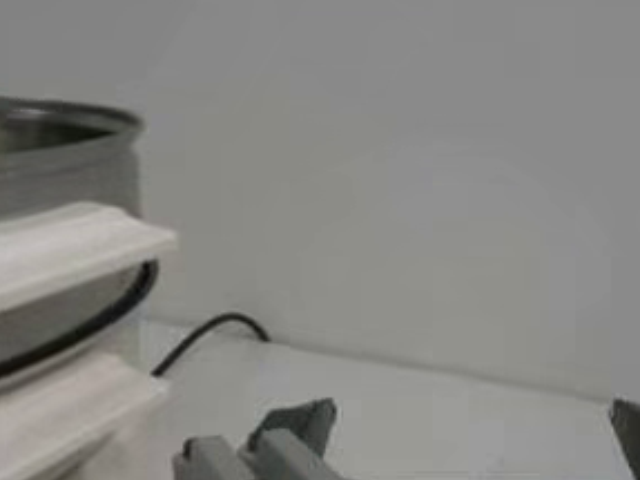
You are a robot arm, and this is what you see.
Q1. Camera distance of the spot at (362, 123)? Roughly is fine.
A1. 57 centimetres

Q2. depth of the spot at (311, 39)
Roughly is fine.
A2. 58 centimetres

Q3. Give me the depth of the spot at (154, 391). Roughly is fine.
A3. 29 centimetres

